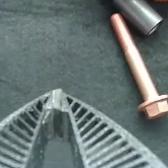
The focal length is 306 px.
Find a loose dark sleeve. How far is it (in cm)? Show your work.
Pixel: (139, 11)
Endpoints: (127, 21), (146, 2)
Size in the image = √((146 - 127)² + (21 - 2)²) = 27 px
True size ≈ 1.9 cm
Depth = focal length · true size / size in the image = 306 · 1.9 / 27 = 21.5 cm
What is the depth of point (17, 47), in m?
0.230
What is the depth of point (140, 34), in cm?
22.1
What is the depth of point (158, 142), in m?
0.196
